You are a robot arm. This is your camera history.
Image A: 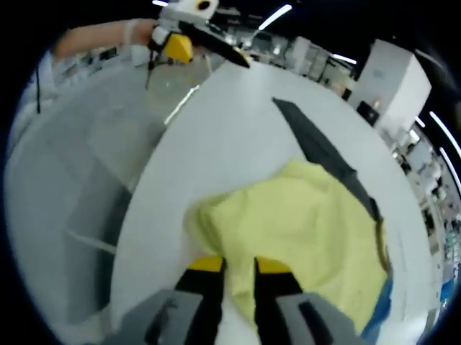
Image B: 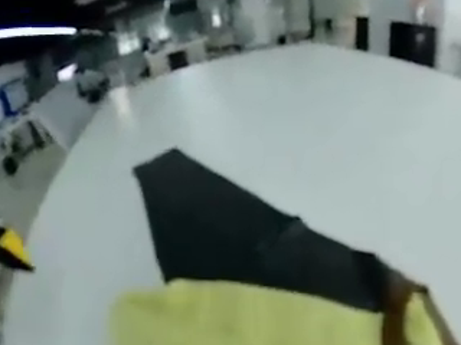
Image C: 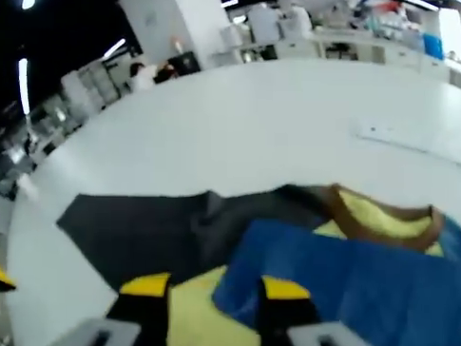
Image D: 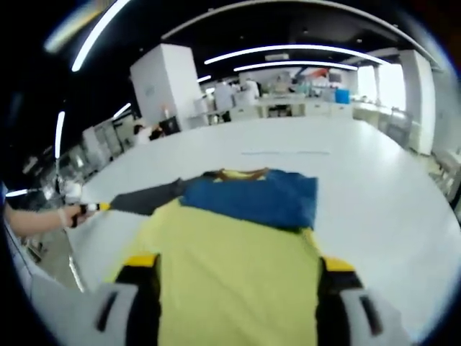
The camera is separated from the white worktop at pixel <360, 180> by 273 millimeters.
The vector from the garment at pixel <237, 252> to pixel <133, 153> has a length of 1345 millimeters.
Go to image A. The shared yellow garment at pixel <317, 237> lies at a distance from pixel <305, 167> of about 118 millimeters.
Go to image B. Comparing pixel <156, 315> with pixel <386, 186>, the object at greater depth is pixel <386, 186>.
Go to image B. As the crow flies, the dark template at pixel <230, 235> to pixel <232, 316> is 102 millimeters.
